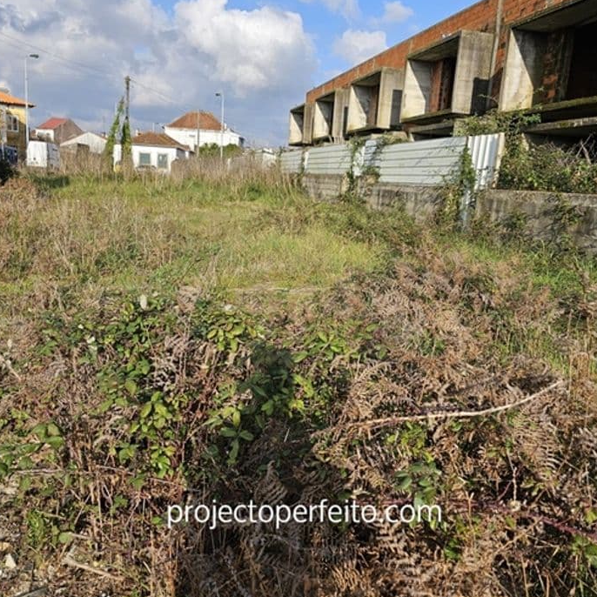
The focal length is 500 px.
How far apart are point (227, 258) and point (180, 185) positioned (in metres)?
10.4

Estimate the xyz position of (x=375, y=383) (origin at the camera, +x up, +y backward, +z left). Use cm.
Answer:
(-33, -196, -30)

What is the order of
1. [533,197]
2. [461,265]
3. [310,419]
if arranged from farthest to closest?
[533,197]
[461,265]
[310,419]

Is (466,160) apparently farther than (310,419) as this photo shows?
Yes

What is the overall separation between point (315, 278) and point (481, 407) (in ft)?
13.4

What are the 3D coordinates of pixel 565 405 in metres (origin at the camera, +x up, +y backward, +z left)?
(-0.40, -1.89, -1.00)

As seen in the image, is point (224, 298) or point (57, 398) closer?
point (57, 398)

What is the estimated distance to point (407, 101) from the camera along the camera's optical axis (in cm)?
1378

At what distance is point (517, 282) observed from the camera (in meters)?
4.08

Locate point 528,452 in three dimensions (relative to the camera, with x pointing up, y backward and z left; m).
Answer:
(-0.50, -1.65, -0.76)

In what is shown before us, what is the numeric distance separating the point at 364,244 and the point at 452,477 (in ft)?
20.4

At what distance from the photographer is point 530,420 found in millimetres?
1738

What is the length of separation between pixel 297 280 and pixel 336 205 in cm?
669

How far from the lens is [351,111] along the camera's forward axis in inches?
717

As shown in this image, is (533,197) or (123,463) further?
(533,197)

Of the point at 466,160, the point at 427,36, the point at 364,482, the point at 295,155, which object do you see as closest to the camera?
the point at 364,482

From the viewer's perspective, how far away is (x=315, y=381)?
220 centimetres

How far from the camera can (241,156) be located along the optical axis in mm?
18255

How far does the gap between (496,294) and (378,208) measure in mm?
7404

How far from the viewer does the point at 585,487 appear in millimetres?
1654

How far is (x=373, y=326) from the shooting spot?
2.33 meters

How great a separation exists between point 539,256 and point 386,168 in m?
5.92

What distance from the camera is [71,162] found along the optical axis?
57.5 feet
